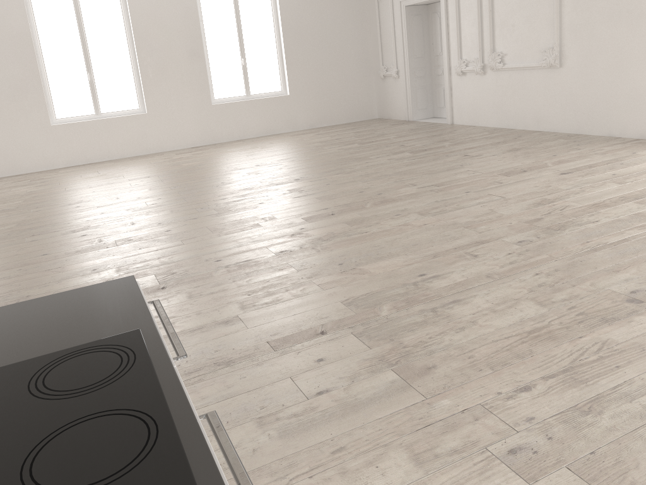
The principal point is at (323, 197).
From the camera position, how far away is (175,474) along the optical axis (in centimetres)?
78

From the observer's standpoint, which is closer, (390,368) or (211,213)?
(390,368)

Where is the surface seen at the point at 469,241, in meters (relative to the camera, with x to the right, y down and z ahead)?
(1.12, 0.33, 4.25)

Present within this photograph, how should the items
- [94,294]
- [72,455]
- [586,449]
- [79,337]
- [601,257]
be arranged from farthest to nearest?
[601,257] > [586,449] > [94,294] > [79,337] > [72,455]

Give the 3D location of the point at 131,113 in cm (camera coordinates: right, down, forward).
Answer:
(-389, -170, 1132)

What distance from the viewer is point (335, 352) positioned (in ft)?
9.29

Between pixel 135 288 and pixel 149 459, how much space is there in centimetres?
76

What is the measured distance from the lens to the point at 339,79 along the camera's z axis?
13.0 meters

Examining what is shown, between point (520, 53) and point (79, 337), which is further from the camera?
point (520, 53)

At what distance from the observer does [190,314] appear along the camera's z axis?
348 centimetres

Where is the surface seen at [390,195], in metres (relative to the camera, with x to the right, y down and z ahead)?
(0.71, -0.03, 5.91)

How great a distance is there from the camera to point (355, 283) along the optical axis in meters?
3.68

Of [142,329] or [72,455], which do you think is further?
[142,329]

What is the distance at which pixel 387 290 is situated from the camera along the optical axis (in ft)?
11.6

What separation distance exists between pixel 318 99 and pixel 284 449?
11.2 meters

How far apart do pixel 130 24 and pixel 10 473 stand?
37.2 feet

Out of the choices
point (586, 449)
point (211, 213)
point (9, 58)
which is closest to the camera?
point (586, 449)

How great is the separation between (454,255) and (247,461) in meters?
2.32

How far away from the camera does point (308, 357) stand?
282 centimetres

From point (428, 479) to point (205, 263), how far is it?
2823mm

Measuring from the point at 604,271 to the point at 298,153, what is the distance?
6.42 m

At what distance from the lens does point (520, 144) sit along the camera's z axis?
807 centimetres

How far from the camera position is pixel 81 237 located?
5568 mm
